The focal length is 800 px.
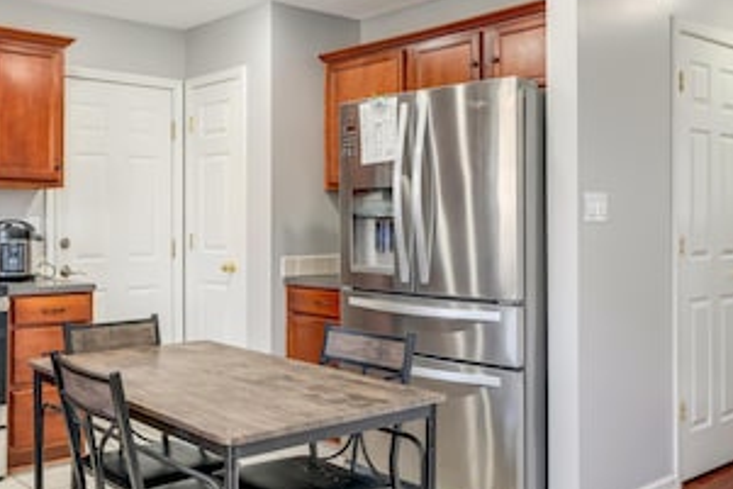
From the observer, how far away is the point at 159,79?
4.81 meters

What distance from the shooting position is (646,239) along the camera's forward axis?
3741mm

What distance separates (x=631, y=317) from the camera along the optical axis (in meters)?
3.65

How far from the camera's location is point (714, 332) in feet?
13.9

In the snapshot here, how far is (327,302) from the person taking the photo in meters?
4.28

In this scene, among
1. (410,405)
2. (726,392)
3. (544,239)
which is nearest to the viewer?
(410,405)

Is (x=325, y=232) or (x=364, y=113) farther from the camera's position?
(x=325, y=232)

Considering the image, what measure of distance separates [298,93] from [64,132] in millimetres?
1332

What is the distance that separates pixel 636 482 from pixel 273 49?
2.76 metres

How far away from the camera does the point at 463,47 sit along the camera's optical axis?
402 cm

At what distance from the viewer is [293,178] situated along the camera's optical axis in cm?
456

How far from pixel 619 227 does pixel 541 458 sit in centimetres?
100

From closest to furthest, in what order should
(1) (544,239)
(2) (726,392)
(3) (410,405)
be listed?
(3) (410,405), (1) (544,239), (2) (726,392)

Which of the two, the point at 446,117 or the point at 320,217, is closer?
the point at 446,117

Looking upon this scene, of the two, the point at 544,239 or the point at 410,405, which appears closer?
the point at 410,405

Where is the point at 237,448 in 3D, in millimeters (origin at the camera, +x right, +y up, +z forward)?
(-274, -432, 1673)

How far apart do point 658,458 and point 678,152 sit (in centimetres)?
136

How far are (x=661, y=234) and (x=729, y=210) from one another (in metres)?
0.71

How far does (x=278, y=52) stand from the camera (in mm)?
4474

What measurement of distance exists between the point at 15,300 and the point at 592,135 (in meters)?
2.64

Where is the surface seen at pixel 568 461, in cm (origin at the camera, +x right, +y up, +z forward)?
(76, -85, 336)

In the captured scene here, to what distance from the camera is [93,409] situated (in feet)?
6.05

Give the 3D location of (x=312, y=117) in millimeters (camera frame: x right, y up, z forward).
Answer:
(-323, 731, 4664)
